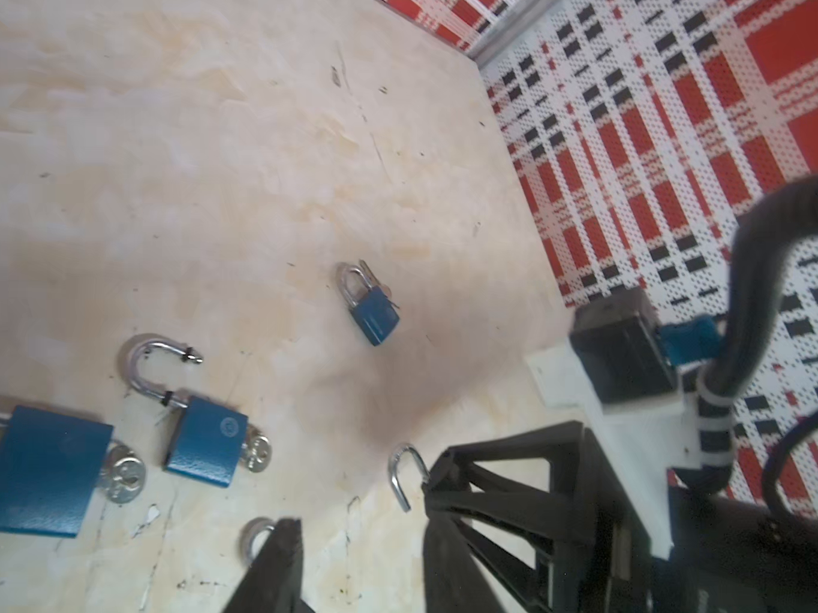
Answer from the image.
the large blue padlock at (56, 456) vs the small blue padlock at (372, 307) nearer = large blue padlock
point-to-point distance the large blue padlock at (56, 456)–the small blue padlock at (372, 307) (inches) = 9
